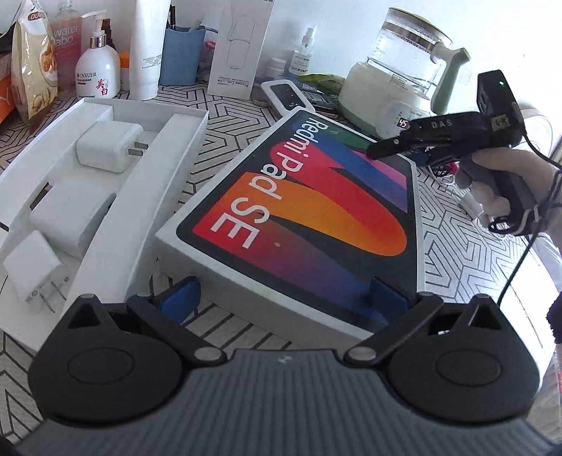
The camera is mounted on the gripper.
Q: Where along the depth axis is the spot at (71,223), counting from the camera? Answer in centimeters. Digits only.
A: 13.3
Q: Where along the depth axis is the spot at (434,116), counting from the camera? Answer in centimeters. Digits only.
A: 21.6
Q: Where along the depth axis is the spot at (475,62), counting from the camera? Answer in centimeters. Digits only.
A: 55.7
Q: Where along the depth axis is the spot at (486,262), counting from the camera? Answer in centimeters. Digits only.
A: 28.2
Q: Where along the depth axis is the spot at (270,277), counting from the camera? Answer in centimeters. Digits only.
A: 13.2
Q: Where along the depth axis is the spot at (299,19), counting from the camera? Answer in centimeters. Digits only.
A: 40.0
